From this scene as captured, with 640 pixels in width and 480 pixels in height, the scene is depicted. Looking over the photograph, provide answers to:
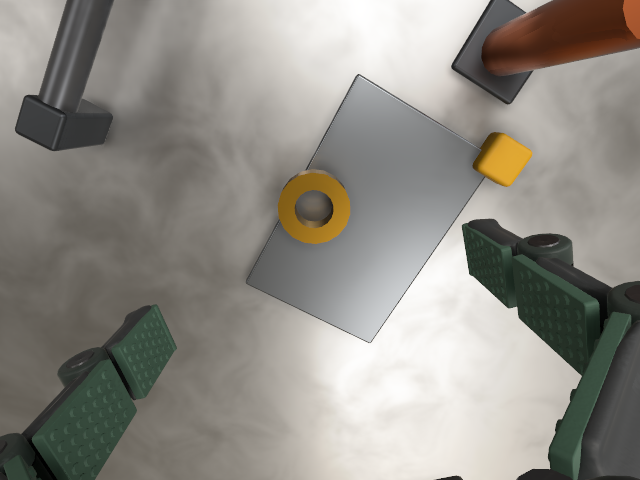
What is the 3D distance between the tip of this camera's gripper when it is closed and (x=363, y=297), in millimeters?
147

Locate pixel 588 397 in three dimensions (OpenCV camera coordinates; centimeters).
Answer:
(4.8, 2.8, 6.7)

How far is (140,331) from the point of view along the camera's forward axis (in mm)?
152

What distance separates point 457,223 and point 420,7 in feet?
0.510

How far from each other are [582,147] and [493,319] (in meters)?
0.152

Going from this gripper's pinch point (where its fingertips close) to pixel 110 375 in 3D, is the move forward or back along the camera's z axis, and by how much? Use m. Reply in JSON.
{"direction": "back", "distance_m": 0.039}

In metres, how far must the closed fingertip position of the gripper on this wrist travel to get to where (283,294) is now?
0.143

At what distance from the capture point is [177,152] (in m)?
0.278

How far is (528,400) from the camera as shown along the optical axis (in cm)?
35.3

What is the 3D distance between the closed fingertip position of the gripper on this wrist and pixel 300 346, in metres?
0.179

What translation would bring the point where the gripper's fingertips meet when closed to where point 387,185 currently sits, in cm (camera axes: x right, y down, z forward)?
(5.4, -6.2, 11.1)

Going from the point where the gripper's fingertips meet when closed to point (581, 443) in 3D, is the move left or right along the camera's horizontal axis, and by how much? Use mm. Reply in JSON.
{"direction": "right", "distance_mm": 46}

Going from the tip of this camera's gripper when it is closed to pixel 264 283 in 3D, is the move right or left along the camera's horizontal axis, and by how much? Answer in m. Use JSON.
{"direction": "left", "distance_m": 0.042}

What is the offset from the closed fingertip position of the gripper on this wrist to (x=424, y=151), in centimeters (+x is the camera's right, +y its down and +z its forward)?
(7.9, -8.6, 10.3)

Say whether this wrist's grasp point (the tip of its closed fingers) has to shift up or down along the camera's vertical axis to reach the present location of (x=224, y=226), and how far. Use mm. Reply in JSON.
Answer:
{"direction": "up", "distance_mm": 33}

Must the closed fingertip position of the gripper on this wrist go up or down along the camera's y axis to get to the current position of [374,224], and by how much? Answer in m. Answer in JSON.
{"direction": "up", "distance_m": 0.034}

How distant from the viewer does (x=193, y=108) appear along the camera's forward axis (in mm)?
269

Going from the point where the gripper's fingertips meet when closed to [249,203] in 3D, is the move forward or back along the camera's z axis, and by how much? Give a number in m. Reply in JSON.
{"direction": "forward", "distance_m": 0.122}

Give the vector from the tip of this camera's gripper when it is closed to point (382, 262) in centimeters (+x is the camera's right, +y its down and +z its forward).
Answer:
(5.3, -0.4, 13.0)

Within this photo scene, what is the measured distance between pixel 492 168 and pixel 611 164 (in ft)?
0.333
